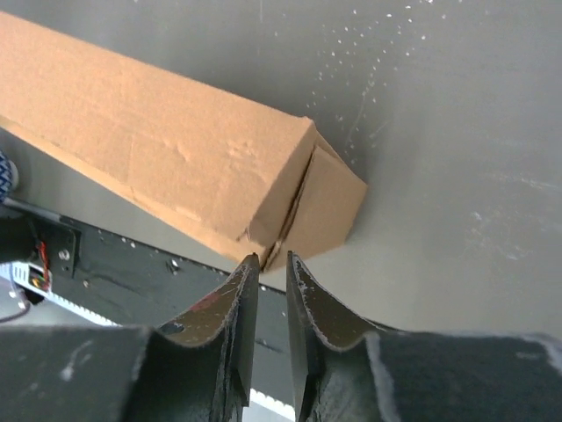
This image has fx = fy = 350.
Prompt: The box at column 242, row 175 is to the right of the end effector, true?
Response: no

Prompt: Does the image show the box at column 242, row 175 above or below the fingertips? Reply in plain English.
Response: In the image, the box at column 242, row 175 is above the fingertips.

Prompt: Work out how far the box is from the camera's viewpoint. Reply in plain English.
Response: Around 14.8 cm.

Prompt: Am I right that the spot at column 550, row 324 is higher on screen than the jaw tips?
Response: No.

